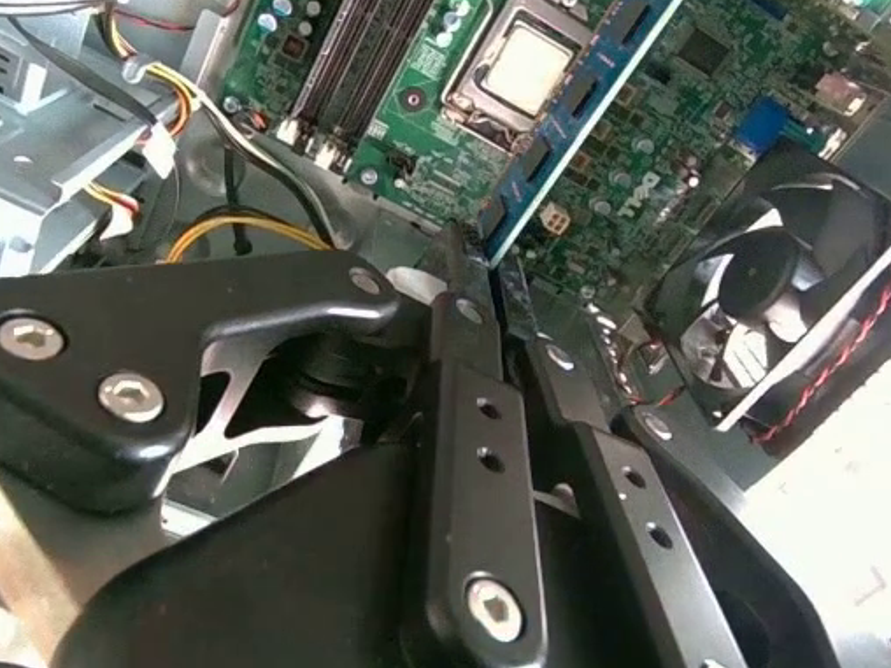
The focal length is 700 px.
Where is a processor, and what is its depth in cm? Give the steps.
Position in the image: (525, 62)
Edges: (506, 104), (545, 36)
Apparent size = sqrt((545 - 506)**2 + (104 - 36)**2) = 78 px
Real size ~ 3.4 cm
Depth = focal length * real size / apparent size = 700 * 3.4 / 78 = 30.5 cm
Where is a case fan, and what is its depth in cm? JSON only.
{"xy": [790, 284], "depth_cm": 24.4}
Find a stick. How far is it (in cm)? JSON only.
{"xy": [595, 95], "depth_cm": 15.2}
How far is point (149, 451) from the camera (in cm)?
7.0
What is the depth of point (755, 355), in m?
0.25
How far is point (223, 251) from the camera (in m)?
0.38
